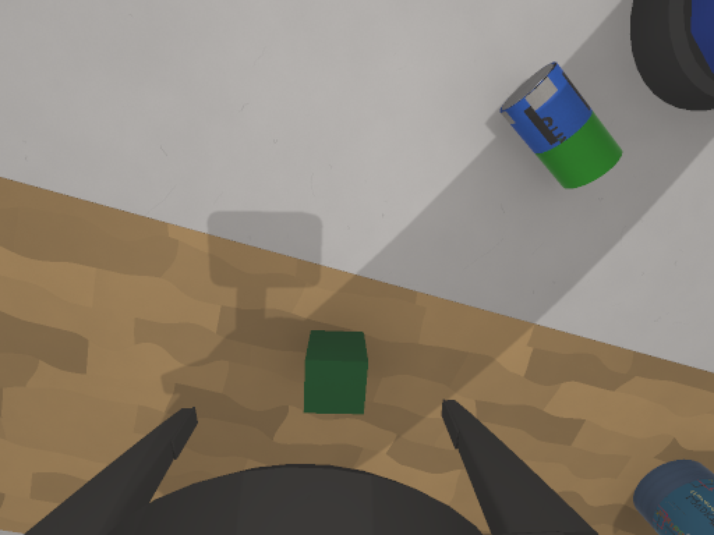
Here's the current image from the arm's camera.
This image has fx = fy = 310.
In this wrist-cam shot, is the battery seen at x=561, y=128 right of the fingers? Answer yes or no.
Yes.
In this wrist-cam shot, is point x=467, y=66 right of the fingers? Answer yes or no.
Yes.
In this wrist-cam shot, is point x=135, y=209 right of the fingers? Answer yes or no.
No.
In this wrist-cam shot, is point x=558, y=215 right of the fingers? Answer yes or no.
Yes.
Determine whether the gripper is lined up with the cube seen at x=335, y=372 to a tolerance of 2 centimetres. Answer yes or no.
Yes.
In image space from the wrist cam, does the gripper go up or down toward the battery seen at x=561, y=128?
Up.
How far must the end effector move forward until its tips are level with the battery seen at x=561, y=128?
4.1 centimetres.
